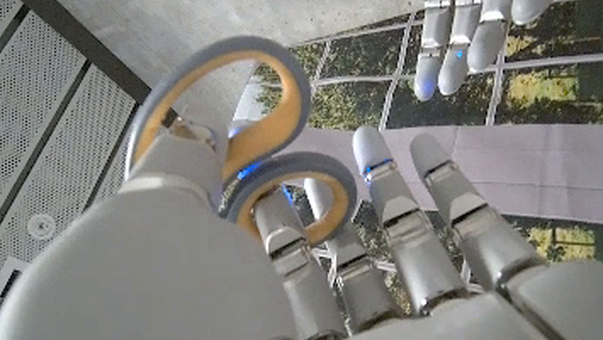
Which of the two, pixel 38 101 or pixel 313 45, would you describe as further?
pixel 38 101

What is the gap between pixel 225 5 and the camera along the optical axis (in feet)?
3.759

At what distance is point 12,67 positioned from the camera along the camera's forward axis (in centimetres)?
122.4

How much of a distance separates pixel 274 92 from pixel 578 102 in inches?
24.79

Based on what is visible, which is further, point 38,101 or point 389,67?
point 38,101

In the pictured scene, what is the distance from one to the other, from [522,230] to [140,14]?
3.976 feet

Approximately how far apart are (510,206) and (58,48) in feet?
4.549

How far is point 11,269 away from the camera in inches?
45.36

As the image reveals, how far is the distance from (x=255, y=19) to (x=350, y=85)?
0.434m

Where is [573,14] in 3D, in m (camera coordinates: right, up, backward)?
(0.486, 0.251, -0.672)

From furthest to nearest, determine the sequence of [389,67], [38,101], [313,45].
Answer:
[38,101] > [313,45] > [389,67]

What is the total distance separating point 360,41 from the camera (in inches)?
36.16

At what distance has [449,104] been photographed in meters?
0.703

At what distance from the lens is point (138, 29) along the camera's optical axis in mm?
1325

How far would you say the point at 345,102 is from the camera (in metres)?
0.839

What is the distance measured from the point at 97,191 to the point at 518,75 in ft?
4.292

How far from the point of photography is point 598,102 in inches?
22.42

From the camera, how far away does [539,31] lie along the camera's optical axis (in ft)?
2.266

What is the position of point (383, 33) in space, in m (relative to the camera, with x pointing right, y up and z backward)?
(0.192, 0.282, -0.898)

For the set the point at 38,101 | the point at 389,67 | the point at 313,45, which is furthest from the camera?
the point at 38,101

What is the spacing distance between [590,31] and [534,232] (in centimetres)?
36.1

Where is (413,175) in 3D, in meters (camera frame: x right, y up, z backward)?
(0.201, -0.012, -0.660)
